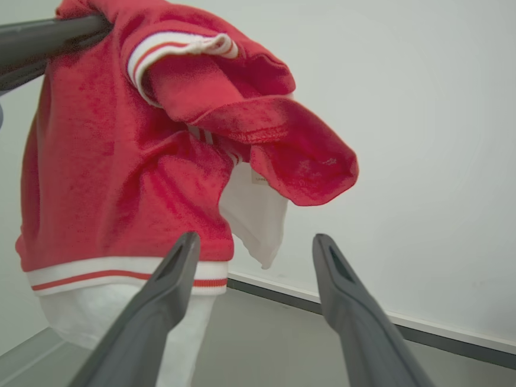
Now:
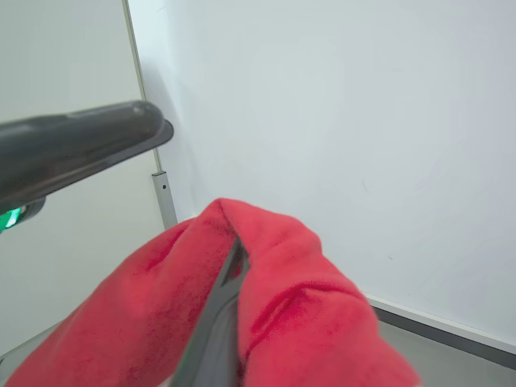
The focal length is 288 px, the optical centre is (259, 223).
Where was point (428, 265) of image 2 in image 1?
[380, 266]
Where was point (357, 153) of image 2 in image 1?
hidden
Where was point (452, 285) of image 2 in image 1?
[402, 282]
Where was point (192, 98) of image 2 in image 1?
hidden
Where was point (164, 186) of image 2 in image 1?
hidden
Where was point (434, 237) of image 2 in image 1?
[383, 239]
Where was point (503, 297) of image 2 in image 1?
[446, 289]
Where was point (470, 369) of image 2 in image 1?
[424, 358]
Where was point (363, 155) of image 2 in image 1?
hidden
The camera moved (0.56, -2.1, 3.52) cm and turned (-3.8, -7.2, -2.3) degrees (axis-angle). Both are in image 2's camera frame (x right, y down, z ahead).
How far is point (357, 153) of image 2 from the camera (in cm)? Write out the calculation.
Same point in image 1: hidden, so can't triangulate
Estimated depth ≈ 64.1 cm
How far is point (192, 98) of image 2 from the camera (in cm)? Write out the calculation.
Same point in image 1: hidden, so can't triangulate
Estimated depth ≈ 91.0 cm
